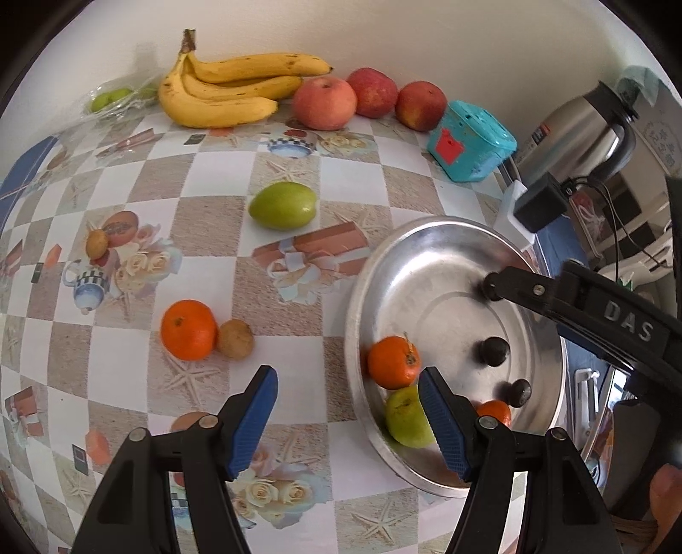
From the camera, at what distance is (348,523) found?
13.9cm

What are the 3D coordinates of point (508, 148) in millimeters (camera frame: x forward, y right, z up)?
(220, 187, 174)

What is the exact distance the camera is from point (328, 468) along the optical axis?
0.153m

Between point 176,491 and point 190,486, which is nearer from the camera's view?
point 190,486

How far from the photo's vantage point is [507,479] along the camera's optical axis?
4.7 cm

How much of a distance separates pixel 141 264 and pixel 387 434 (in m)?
0.224

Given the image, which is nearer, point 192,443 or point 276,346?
point 192,443

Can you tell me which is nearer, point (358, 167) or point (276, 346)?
point (276, 346)

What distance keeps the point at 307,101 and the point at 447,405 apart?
11.53 inches

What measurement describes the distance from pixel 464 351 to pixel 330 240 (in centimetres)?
14.7

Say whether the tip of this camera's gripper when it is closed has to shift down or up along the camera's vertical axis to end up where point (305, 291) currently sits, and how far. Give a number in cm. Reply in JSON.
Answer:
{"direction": "up", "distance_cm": 4.1}

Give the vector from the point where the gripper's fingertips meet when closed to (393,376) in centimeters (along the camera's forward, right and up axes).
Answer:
(2.6, 3.0, -1.3)

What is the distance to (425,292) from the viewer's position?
214 mm

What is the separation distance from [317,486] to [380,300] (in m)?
0.142

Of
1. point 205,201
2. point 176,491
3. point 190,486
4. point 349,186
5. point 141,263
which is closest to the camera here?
point 190,486

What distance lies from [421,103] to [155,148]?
33.3 cm

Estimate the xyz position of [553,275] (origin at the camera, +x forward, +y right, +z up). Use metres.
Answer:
(0.278, 0.288, 0.034)

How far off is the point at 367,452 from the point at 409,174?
0.896 ft

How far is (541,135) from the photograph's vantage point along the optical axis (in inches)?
10.08

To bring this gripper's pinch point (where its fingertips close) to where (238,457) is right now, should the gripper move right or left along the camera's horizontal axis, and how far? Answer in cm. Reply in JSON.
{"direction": "left", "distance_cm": 3.3}

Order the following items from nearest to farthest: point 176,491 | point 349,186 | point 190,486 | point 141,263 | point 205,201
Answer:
point 190,486
point 176,491
point 141,263
point 205,201
point 349,186

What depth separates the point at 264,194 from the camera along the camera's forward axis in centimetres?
17.7

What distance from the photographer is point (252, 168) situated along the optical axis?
0.711 ft

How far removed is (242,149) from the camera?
22.1 cm

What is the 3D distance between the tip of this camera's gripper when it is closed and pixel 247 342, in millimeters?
64

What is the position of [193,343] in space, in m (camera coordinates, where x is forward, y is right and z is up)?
(0.137, -0.091, -0.026)

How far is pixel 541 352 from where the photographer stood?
21.3 cm
